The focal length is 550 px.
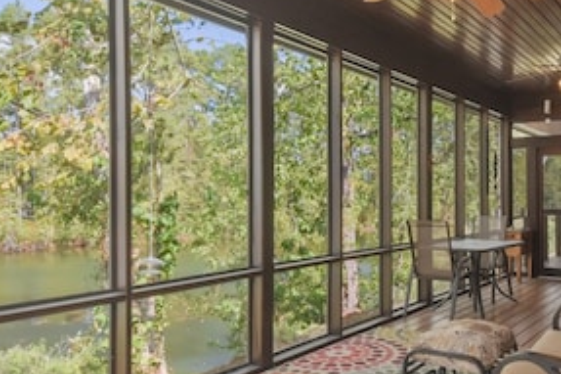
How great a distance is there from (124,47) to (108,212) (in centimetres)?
93

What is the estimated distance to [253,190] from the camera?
4174 mm

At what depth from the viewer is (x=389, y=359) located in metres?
4.10

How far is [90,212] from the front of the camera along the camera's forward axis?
3318 millimetres

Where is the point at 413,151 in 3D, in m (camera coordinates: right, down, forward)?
(1.52, -0.39, 6.02)

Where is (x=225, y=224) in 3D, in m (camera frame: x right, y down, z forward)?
(-0.35, 0.27, 4.05)

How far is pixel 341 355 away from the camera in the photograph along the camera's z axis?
429cm

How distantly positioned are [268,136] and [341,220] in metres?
1.23

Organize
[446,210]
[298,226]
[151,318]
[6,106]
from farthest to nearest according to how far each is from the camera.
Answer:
[446,210] → [298,226] → [151,318] → [6,106]

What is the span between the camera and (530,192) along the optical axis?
8.28 m

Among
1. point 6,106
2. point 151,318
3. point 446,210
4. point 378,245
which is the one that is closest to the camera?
point 6,106

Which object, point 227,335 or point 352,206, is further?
point 352,206

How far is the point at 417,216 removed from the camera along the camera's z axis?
19.7 ft

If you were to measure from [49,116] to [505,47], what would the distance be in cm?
467

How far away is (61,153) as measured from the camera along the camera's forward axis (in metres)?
3.23

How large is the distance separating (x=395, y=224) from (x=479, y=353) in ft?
9.97

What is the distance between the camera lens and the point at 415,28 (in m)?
5.35

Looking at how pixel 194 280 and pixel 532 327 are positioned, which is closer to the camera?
pixel 194 280

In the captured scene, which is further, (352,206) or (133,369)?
(352,206)

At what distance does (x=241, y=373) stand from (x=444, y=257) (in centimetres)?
245

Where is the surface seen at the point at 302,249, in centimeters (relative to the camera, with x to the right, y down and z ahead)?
(21, 54, 470)

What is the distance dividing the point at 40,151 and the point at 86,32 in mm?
722

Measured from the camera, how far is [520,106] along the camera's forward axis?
26.5 ft
